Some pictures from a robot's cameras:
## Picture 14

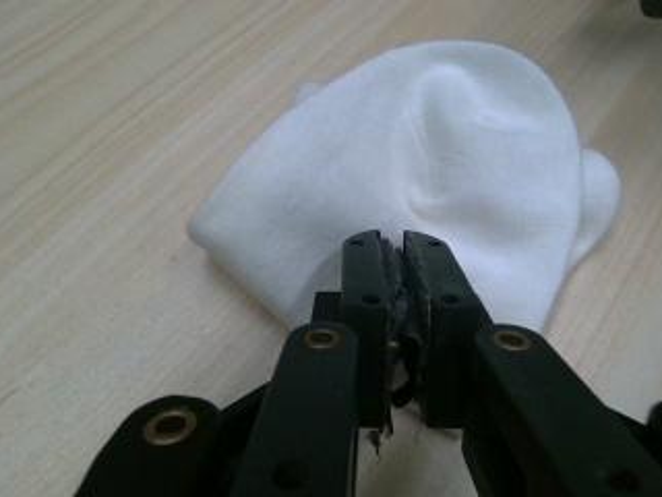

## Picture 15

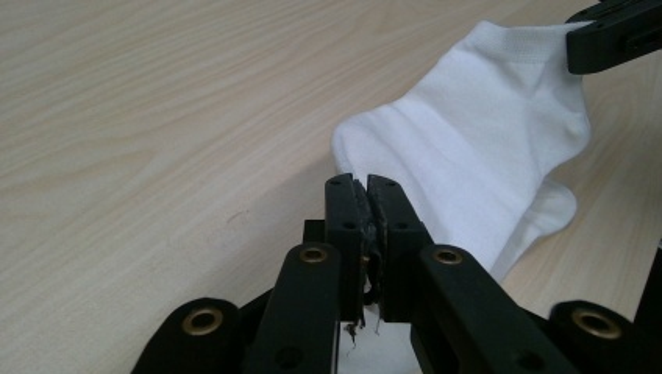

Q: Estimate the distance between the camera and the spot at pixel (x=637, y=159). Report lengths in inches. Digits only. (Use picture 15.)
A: 9.9
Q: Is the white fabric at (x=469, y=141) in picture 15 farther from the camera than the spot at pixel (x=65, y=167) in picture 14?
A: Yes.
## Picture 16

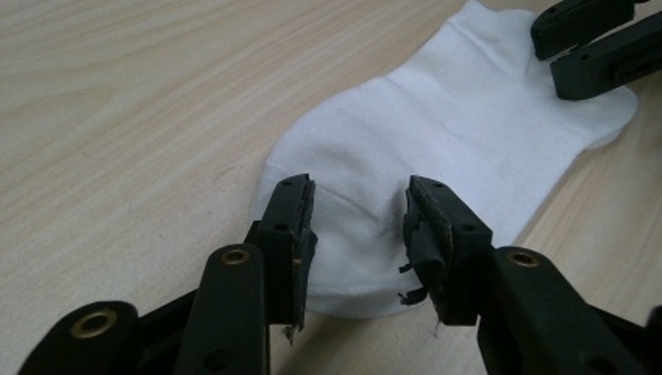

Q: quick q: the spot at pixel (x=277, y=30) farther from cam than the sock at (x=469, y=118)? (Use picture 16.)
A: Yes.
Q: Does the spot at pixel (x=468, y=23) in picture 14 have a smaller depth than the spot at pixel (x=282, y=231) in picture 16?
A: No.
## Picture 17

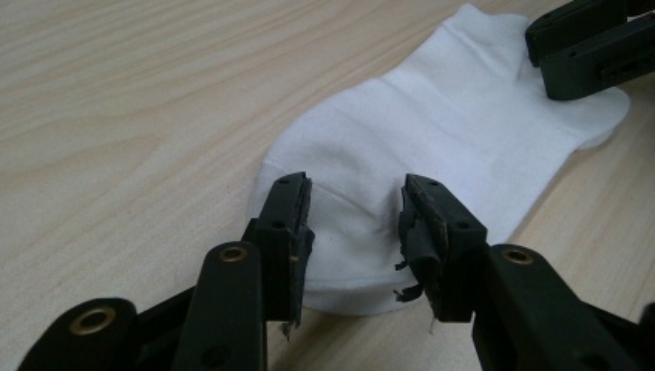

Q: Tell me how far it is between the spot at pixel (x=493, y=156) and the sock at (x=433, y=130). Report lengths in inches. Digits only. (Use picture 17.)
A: 1.0
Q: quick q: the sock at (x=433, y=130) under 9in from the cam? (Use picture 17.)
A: Yes.
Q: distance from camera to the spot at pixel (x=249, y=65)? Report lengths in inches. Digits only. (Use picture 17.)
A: 6.0
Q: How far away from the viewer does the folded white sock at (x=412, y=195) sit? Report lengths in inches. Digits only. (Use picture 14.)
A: 4.0
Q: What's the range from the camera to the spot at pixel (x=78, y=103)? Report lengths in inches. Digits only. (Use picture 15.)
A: 7.5
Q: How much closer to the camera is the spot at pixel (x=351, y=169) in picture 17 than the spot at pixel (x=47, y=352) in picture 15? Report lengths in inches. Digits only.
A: 1.3
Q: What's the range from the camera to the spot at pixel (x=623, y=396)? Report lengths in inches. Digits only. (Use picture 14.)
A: 4.1
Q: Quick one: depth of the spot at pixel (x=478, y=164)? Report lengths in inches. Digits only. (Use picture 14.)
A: 4.4
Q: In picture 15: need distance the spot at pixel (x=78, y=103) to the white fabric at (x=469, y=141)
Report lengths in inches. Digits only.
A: 8.4
